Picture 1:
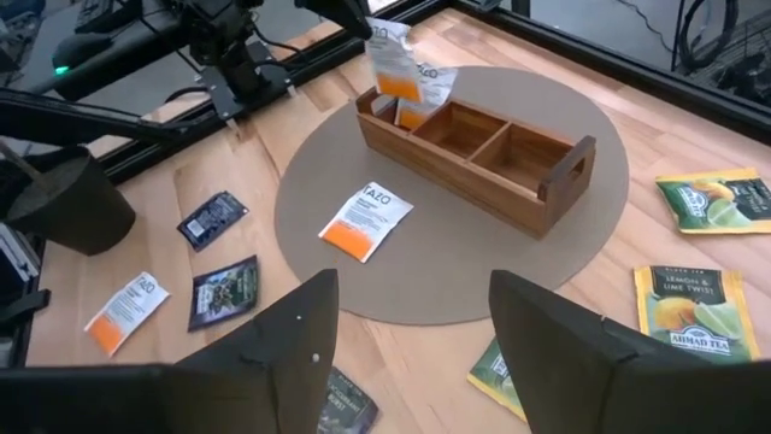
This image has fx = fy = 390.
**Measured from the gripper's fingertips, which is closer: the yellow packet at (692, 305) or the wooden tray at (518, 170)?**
the yellow packet

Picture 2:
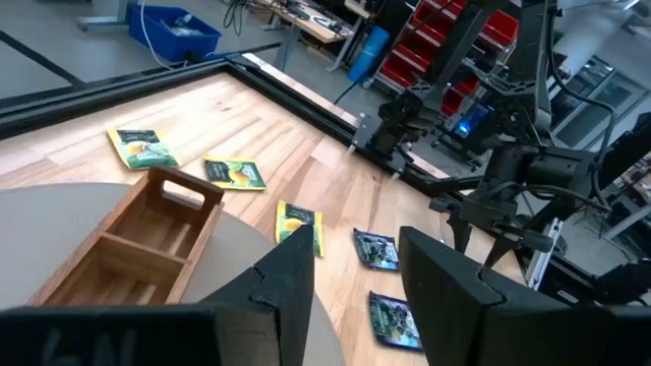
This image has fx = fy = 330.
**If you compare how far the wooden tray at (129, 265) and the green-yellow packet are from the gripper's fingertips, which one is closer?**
the wooden tray

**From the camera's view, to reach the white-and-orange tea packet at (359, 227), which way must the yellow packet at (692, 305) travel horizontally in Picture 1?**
left

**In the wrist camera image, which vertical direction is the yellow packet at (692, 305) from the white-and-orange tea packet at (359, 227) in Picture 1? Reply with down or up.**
down

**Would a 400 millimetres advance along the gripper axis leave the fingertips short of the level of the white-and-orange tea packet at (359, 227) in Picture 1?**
no

